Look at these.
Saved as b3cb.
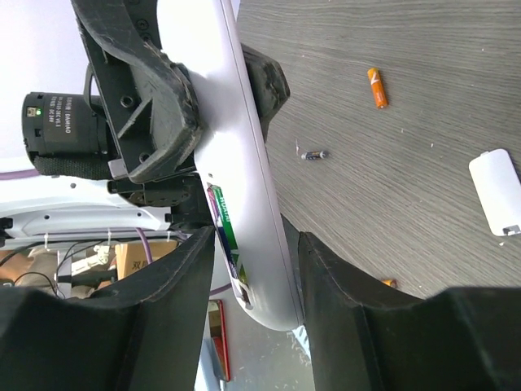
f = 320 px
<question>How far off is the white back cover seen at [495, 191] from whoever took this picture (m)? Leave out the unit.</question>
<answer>0.226</answer>
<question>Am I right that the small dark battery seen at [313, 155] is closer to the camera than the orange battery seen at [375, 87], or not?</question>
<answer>No</answer>
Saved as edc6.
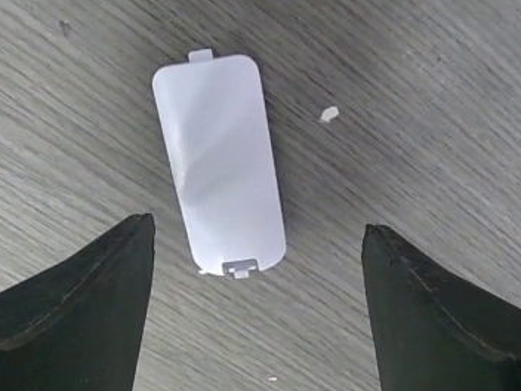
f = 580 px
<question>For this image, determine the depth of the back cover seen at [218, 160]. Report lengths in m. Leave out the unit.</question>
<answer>0.155</answer>
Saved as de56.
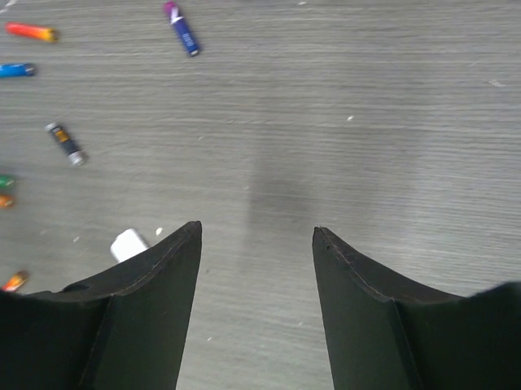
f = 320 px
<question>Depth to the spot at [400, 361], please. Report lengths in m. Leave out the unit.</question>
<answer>0.062</answer>
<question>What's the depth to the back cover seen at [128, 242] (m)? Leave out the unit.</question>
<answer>0.263</answer>
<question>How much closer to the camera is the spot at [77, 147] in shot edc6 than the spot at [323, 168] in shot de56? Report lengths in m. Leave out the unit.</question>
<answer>0.074</answer>
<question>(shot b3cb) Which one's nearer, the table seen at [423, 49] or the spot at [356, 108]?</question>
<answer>table seen at [423, 49]</answer>
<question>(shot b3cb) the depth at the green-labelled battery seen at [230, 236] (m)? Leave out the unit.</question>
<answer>0.124</answer>
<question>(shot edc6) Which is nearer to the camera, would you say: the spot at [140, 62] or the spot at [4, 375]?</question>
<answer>spot at [4, 375]</answer>
